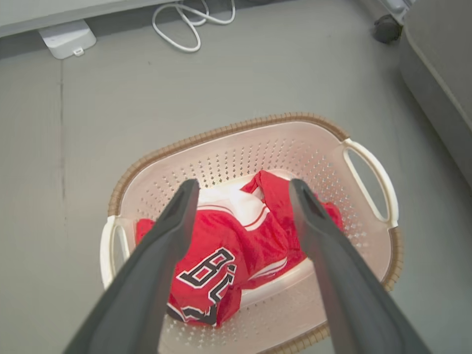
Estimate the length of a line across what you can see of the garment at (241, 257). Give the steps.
Physical size ≈ 21.4 cm
Edges: (220, 324), (269, 173)
Size in pixels = √((269 - 220)² + (324 - 173)²) = 159 px
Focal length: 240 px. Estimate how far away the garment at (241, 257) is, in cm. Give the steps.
Depth = focal length · physical size / size in pixels = 240 · 21.4 / 159 = 32.3 cm
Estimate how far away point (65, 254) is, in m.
0.364
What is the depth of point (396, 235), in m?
0.257
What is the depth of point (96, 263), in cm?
36.2
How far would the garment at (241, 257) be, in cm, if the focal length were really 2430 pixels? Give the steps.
Depth = focal length · physical size / size in pixels = 2430 · 21.4 / 159 = 327.1 cm
